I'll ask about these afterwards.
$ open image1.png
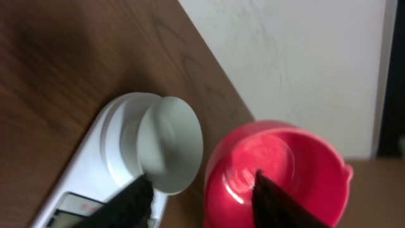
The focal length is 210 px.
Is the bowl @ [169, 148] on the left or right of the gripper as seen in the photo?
Left.
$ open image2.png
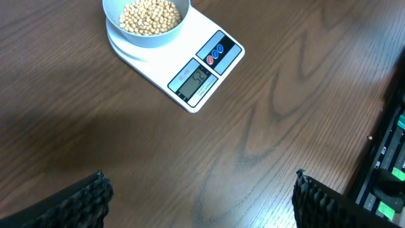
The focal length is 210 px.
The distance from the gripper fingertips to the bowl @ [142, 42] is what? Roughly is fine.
25 cm.
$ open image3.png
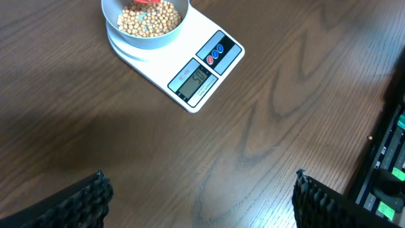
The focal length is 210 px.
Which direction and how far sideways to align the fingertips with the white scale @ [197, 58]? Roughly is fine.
Left: 1 cm.
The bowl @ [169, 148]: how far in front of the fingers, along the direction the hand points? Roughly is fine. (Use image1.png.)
19 cm.
